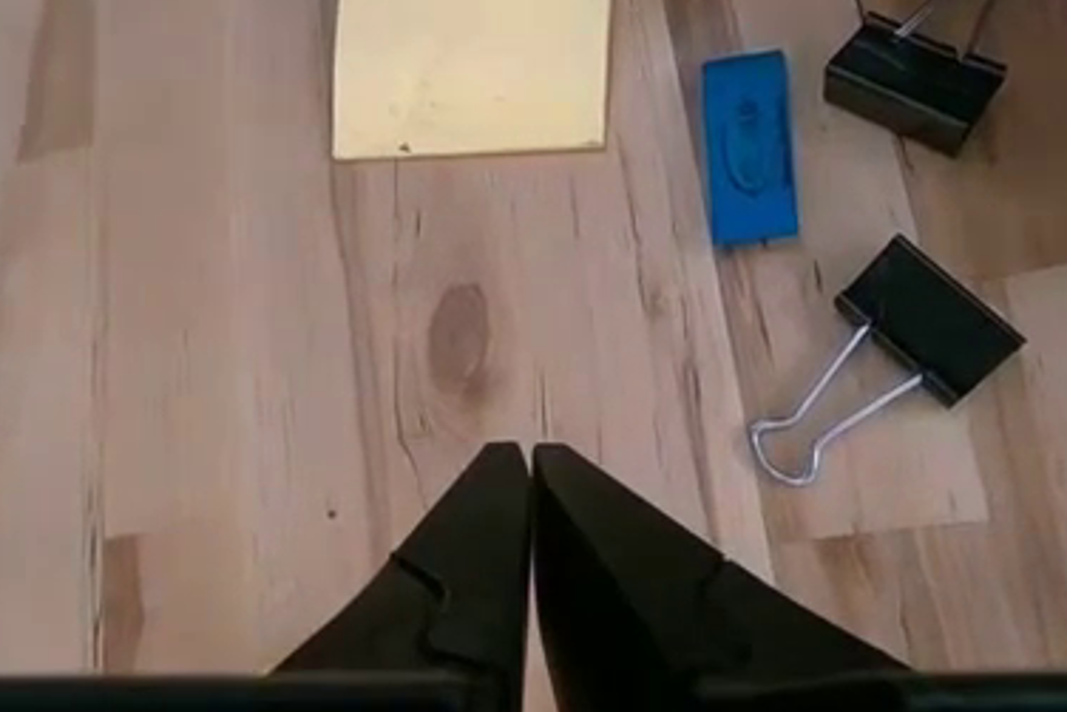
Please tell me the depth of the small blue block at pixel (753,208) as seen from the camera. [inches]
roughly 8.3 inches

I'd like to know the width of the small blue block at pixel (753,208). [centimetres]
roughly 1.8 centimetres

